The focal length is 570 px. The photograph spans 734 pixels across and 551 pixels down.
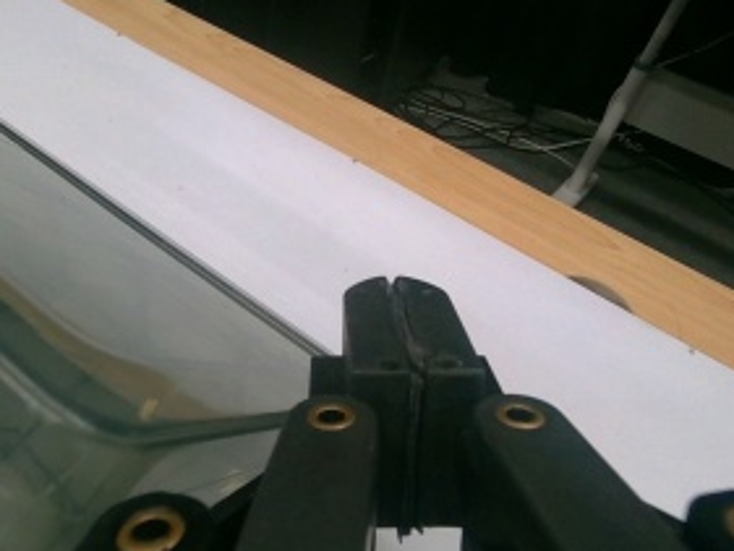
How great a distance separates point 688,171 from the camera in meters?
1.83

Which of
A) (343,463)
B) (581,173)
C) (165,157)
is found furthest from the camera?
(581,173)

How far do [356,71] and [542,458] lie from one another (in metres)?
1.53

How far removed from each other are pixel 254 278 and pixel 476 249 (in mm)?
118

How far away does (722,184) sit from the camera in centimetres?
181.5

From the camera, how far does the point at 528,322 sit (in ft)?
0.88

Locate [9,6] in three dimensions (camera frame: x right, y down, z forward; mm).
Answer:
(-249, -187, 385)

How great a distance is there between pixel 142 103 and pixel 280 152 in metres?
0.09

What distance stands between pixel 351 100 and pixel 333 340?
0.821ft

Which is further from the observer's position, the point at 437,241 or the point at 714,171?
the point at 714,171

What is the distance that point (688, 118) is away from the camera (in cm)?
143.3

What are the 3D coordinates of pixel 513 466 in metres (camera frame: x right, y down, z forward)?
(0.016, 0.021, 0.061)

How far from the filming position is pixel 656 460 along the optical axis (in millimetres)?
228

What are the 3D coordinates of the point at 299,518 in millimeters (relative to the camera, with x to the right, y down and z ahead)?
(-7, 23, 53)

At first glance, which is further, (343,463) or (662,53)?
(662,53)

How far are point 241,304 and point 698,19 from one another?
1552mm

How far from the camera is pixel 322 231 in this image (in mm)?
284

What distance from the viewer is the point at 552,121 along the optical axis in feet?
6.41

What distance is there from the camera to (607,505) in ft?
0.18

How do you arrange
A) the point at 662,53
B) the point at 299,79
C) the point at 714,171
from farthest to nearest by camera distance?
1. the point at 714,171
2. the point at 662,53
3. the point at 299,79

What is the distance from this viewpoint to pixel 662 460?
0.23 metres

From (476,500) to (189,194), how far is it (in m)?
0.24

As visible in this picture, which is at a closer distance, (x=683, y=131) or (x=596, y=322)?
(x=596, y=322)
